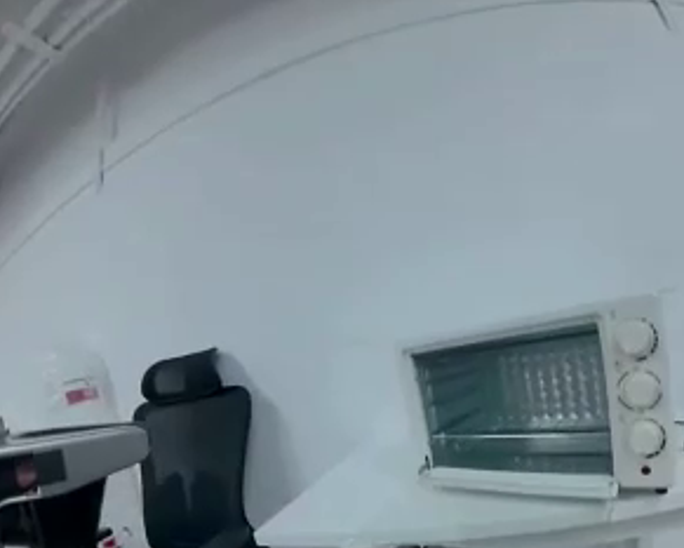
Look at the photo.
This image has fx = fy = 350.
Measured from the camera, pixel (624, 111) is 35.9 inches away.
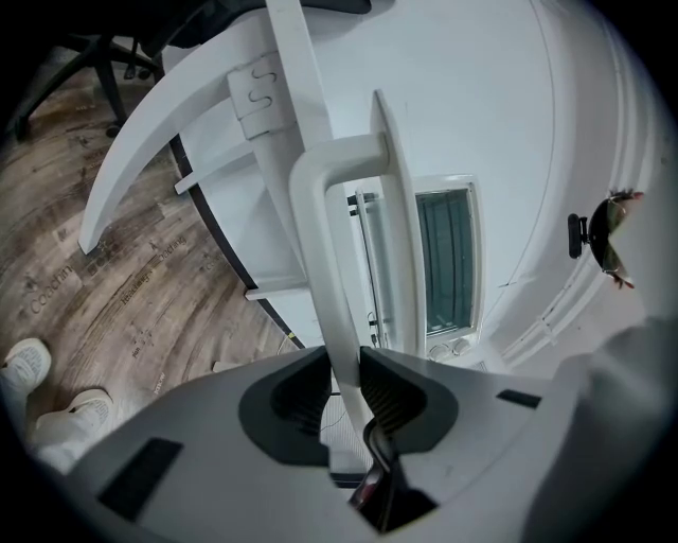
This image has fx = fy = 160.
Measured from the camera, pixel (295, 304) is 43.4 inches away.
